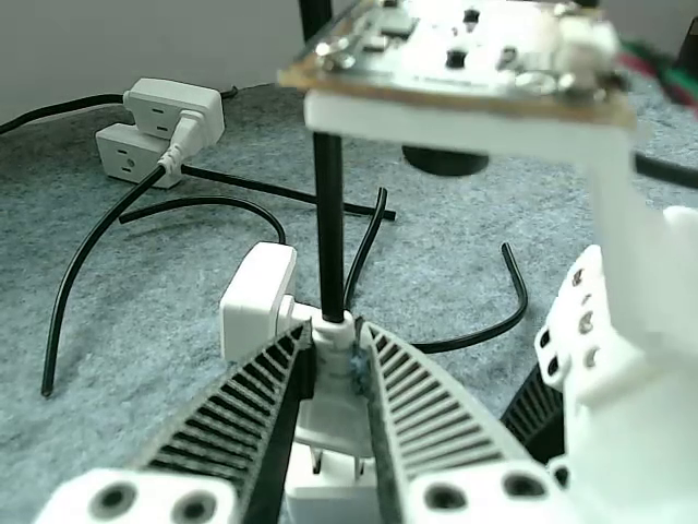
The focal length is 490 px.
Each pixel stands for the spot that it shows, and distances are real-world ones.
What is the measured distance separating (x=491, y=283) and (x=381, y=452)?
0.525ft

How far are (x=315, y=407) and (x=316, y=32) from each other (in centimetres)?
8.6

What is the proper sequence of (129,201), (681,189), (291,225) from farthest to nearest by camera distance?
(681,189) → (291,225) → (129,201)

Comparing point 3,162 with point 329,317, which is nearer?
point 329,317

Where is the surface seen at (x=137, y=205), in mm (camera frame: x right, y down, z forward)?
(-122, -32, 285)

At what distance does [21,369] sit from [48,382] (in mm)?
18

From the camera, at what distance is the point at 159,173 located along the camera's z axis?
0.26 meters

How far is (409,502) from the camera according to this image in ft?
0.23

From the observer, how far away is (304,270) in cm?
24.1

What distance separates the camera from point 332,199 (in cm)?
10.2

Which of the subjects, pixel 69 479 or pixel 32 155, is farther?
pixel 32 155

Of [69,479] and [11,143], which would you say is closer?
[69,479]

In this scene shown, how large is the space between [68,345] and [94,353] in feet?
0.04

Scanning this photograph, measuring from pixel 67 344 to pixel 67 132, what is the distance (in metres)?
0.23

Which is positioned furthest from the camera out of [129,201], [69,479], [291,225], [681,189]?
[681,189]

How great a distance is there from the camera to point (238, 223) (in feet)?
0.90

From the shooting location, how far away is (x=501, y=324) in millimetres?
200

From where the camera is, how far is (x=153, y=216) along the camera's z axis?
0.28 m

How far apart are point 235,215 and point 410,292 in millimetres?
113

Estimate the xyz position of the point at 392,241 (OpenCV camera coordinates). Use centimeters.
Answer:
(2.3, -1.1, 26.3)

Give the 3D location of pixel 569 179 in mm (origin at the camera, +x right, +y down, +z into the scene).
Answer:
(146, -54, 327)

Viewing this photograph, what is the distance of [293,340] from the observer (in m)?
0.12

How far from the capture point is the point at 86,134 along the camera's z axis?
14.20 inches
